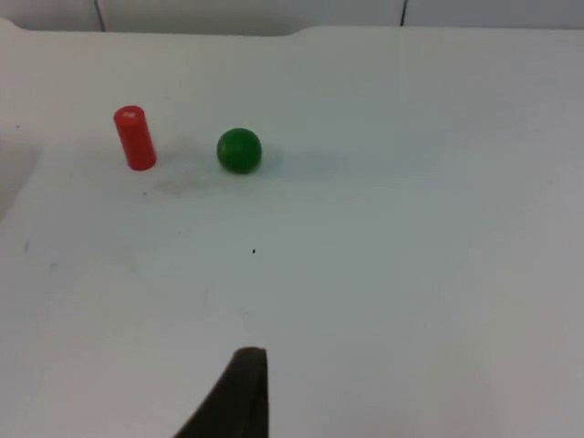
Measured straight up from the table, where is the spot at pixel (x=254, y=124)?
Its height is 0.0 in.
